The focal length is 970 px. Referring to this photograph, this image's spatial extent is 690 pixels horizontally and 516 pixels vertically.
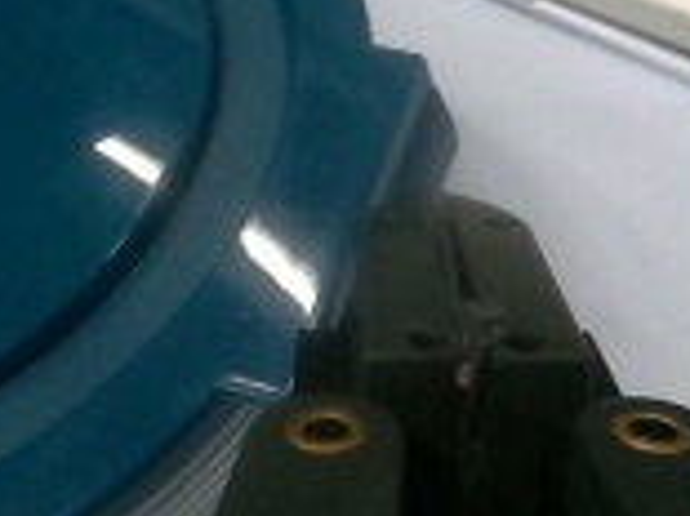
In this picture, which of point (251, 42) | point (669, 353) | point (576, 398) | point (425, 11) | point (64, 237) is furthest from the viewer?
point (425, 11)

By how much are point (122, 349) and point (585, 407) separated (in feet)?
0.15

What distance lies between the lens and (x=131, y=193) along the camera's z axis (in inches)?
4.14

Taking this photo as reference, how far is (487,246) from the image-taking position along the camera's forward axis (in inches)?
3.70

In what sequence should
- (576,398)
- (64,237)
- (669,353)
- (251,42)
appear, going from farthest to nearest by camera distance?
1. (669,353)
2. (251,42)
3. (64,237)
4. (576,398)

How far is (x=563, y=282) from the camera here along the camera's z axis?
17.8 centimetres

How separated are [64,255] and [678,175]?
5.19 inches

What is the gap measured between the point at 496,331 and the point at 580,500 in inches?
0.61

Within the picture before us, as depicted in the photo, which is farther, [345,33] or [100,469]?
[345,33]

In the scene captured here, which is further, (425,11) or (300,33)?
(425,11)

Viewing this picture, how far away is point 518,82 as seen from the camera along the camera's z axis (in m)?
0.21

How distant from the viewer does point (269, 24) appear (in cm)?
12.7

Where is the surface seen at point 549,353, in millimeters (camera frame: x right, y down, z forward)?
(16, 8, 77)

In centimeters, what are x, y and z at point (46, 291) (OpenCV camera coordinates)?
(-3.0, 0.3, 9.8)

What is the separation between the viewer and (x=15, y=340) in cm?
9.5

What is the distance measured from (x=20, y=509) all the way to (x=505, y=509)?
4.3cm

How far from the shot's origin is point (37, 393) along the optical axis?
0.307ft

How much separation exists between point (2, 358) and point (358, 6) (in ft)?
0.21

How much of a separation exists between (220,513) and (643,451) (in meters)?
0.03

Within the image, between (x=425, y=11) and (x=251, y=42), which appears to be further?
(x=425, y=11)

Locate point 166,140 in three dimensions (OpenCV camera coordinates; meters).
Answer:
(-0.020, -0.014, 0.111)

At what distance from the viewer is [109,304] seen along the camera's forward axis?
98 mm

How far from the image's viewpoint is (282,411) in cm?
7.7
